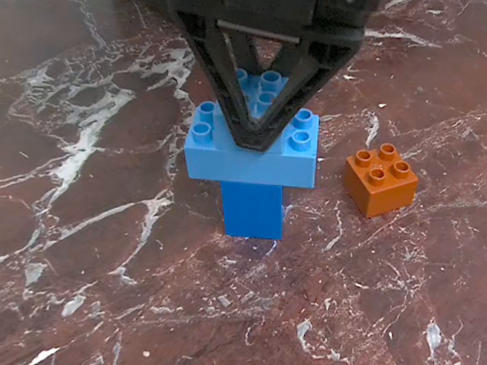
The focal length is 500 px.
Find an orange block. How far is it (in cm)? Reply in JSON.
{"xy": [382, 181], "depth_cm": 28.3}
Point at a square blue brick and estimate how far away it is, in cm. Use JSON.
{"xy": [253, 203], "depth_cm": 26.2}
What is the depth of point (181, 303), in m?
0.253
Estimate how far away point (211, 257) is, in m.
0.272
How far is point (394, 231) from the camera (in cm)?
28.8
